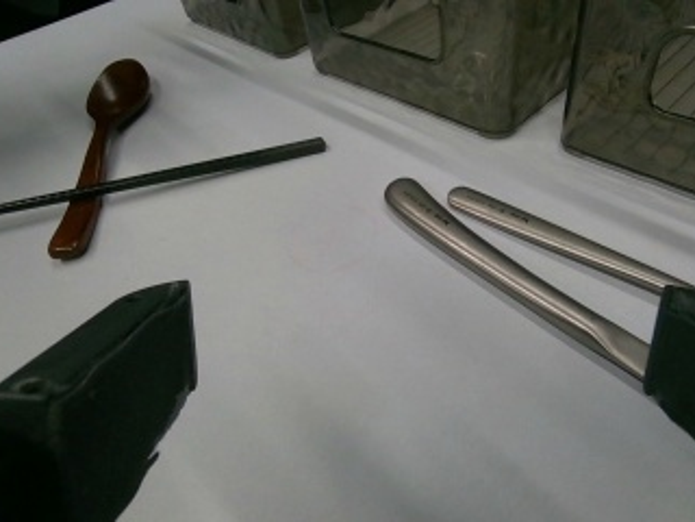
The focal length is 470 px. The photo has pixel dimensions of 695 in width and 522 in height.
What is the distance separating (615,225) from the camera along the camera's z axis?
175 millimetres

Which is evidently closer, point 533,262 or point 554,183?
point 533,262

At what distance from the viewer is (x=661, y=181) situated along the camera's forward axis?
184mm

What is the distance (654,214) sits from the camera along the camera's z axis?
0.573 feet

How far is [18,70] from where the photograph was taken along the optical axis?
0.401 meters

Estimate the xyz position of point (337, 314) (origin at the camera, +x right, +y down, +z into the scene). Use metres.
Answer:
(-0.003, 0.020, 0.174)

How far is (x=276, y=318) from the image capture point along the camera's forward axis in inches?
7.03

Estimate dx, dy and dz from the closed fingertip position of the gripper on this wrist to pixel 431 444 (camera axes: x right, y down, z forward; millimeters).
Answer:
(10, 45, 25)

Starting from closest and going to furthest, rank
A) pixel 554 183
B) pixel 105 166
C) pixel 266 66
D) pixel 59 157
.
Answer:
pixel 554 183 < pixel 105 166 < pixel 59 157 < pixel 266 66

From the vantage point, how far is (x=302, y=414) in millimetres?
151

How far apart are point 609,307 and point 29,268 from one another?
0.814 feet

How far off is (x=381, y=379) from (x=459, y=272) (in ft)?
0.167

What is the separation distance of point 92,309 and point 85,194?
7.4 cm

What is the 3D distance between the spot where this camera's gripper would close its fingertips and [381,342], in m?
0.054

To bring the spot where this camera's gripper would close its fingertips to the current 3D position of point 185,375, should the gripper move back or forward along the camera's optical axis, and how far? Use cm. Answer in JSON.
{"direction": "back", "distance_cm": 2.7}

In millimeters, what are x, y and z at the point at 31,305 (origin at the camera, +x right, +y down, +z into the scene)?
(-137, 19, 210)

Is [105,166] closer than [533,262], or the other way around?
[533,262]

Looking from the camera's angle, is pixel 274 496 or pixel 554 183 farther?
pixel 554 183

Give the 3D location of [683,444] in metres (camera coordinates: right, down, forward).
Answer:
(0.091, 0.050, 0.122)

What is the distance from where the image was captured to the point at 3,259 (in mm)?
235

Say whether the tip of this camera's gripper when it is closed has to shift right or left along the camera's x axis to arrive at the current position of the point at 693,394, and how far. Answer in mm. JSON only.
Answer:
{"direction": "right", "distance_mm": 43}

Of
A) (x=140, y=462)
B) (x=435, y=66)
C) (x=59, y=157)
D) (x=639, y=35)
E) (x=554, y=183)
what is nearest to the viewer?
(x=140, y=462)

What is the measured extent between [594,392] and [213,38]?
0.366 m

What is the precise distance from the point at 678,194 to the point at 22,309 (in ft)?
0.908

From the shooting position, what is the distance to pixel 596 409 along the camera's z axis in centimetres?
13.3

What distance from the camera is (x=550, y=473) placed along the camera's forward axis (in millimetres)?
125

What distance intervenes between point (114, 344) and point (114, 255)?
173mm
